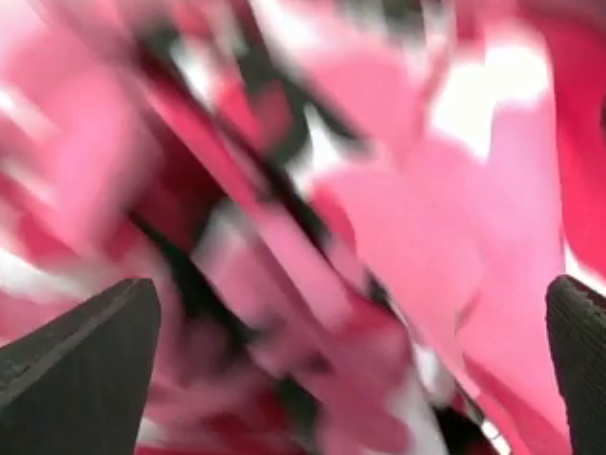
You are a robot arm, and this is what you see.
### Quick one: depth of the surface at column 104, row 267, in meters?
0.227 meters

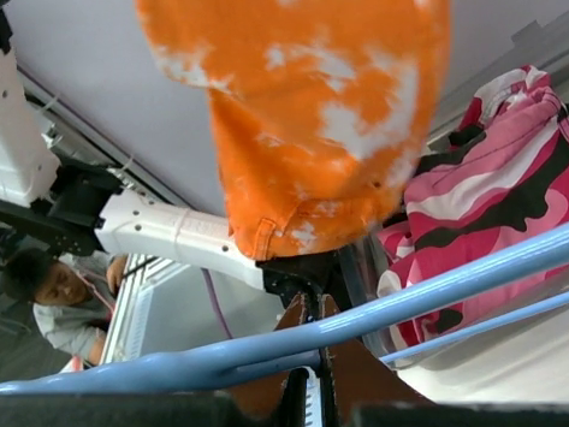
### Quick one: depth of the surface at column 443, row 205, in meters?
0.466 meters

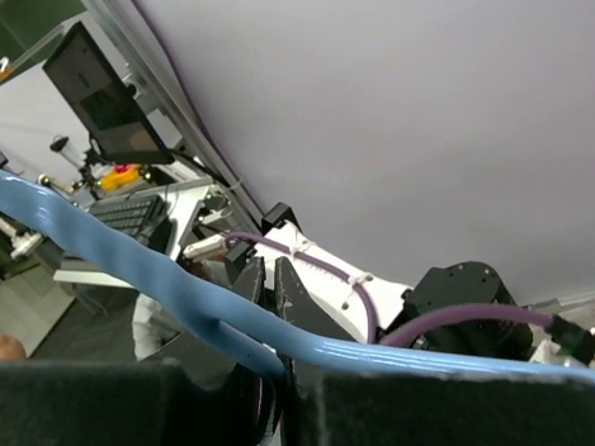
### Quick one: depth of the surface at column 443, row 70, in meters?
0.633 meters

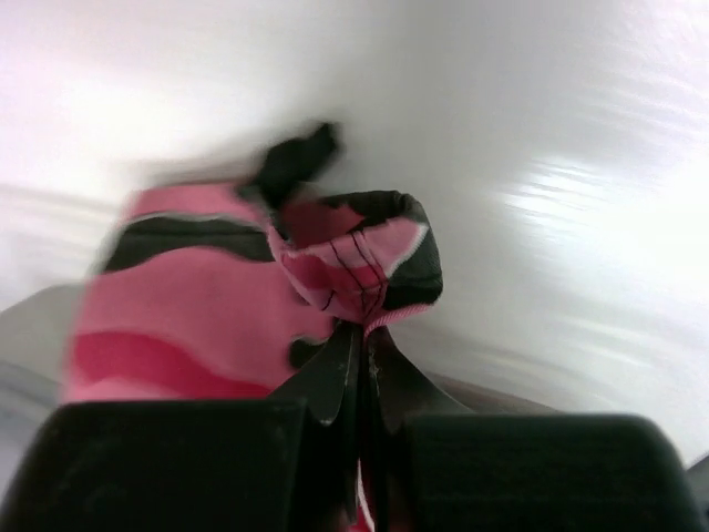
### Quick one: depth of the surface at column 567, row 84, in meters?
0.125 meters

